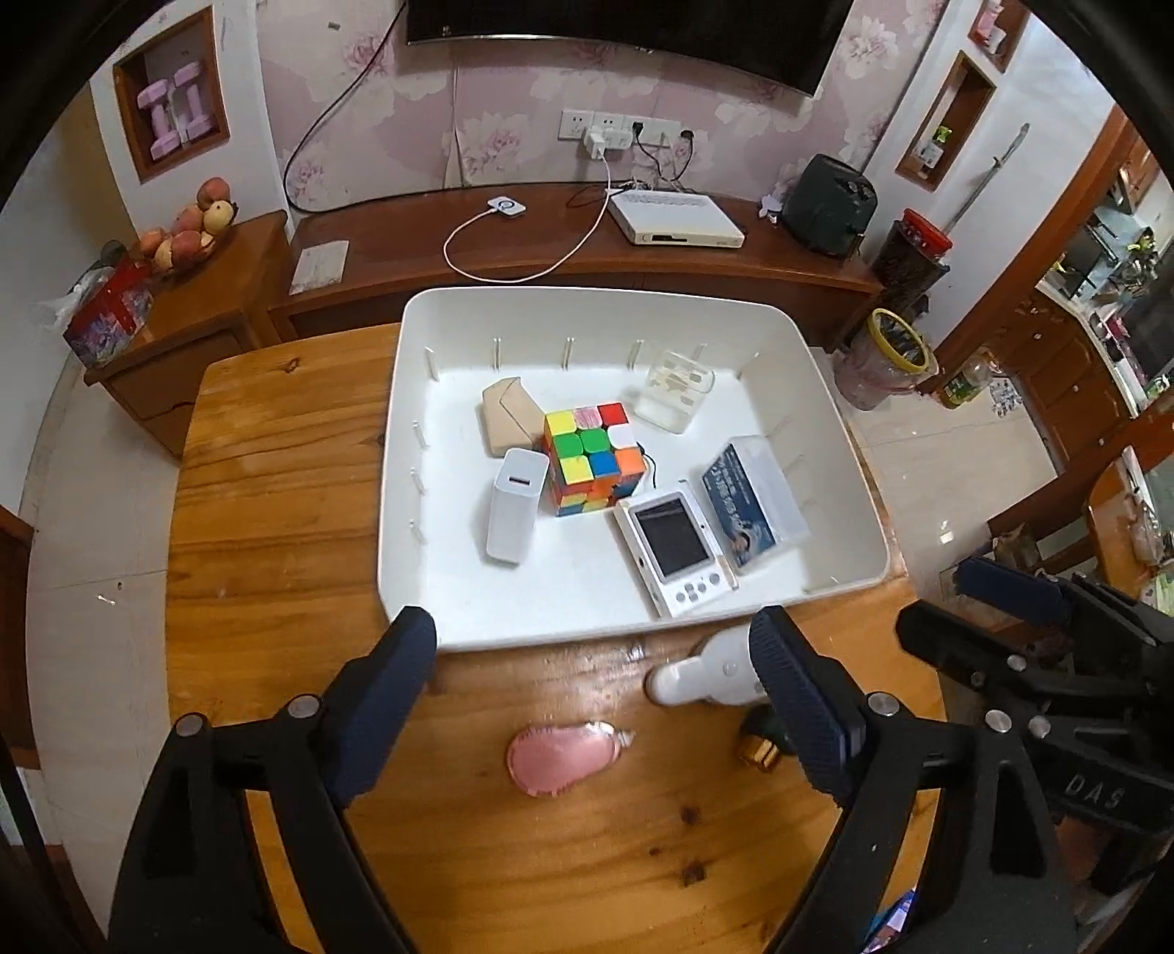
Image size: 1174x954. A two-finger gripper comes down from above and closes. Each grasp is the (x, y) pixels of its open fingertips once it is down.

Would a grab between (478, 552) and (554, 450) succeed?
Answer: No

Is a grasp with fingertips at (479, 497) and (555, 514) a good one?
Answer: Yes

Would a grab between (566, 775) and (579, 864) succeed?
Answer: No

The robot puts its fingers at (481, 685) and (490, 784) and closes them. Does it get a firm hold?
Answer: No

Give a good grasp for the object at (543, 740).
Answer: [[565, 709], [577, 805]]

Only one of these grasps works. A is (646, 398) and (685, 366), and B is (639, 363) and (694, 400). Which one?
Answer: A

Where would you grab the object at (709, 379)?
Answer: [[638, 374], [713, 406]]

